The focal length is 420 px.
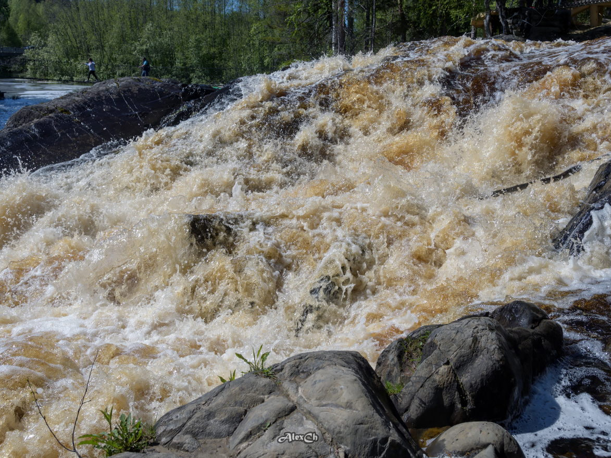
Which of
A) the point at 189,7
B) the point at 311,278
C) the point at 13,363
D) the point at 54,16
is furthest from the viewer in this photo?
the point at 54,16

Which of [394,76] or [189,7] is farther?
[189,7]

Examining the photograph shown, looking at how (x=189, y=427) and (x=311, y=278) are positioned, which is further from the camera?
(x=311, y=278)

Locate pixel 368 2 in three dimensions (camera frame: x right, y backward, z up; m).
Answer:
(2.82, -19.08, 10.23)

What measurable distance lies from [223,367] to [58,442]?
1.37 metres

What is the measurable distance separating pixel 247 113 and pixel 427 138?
3516mm

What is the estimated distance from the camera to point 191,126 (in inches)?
344

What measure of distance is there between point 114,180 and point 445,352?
6.65m

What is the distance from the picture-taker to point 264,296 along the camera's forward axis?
4.58 meters

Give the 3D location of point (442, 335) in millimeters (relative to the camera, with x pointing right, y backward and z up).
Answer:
(865, -2666, -672)

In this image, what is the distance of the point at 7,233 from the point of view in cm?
628

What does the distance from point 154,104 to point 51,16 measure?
146 feet

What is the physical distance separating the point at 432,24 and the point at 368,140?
18.3 metres

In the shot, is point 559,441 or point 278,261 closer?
point 559,441

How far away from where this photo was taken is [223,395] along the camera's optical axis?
7.39 feet

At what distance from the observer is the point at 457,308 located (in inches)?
154

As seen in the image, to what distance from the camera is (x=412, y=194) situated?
5788mm

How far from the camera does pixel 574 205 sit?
513cm

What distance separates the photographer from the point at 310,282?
467 cm

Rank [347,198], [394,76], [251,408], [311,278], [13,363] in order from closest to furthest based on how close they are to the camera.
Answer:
[251,408]
[13,363]
[311,278]
[347,198]
[394,76]

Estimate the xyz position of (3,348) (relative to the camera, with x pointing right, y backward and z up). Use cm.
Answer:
(-259, -367, -103)

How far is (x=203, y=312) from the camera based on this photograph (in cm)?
449

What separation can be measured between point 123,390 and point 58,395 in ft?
1.51
